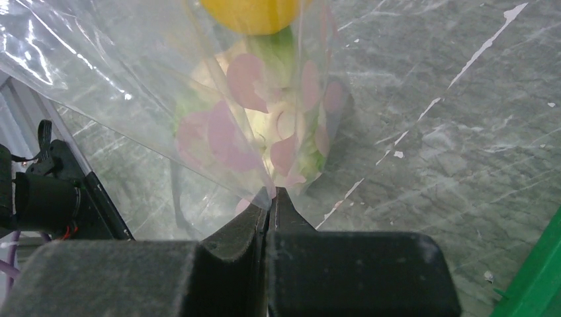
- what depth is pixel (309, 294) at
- 3.0cm
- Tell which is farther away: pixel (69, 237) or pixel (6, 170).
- Pixel (69, 237)
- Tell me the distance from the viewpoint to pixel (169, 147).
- 33.8cm
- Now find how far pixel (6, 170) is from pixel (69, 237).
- 10.6cm
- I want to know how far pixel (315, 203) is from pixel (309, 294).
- 24.0cm
